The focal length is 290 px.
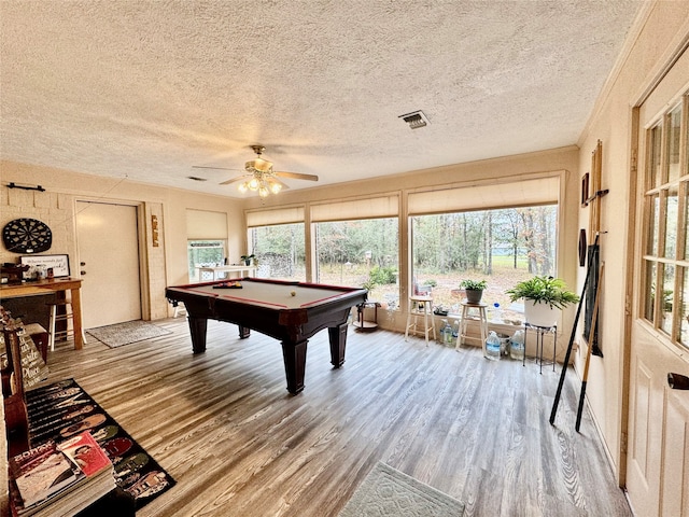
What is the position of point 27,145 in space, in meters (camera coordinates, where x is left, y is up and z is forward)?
(3.45, 1.22, 3.20)

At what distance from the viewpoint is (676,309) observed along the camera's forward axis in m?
1.19

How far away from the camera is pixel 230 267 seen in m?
6.07

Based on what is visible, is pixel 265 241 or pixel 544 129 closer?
pixel 544 129

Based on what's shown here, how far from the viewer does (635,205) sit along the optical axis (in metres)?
1.57

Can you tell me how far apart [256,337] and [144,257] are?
2771mm

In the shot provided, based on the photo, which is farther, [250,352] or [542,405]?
[250,352]

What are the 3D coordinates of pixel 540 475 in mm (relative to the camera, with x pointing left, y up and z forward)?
(-1168, -1290, 1749)

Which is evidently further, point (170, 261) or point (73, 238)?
point (170, 261)

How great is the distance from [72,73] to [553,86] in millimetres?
3212

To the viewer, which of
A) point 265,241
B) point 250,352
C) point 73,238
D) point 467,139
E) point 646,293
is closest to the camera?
point 646,293

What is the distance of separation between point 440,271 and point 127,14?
4.14 metres

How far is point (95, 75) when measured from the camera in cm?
189

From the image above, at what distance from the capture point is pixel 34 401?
2578 mm

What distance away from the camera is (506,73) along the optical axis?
6.29 feet

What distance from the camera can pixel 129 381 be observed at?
2.96 meters

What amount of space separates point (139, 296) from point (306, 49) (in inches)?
214

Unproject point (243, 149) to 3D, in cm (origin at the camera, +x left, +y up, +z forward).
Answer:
(112, 121, 326)

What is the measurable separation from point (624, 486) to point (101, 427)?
3.45m

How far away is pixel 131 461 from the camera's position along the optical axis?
1893 mm

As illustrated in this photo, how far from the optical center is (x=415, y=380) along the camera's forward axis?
296 cm

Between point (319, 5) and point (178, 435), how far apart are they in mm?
2815

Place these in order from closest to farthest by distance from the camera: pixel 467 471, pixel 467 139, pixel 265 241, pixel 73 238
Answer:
1. pixel 467 471
2. pixel 467 139
3. pixel 73 238
4. pixel 265 241
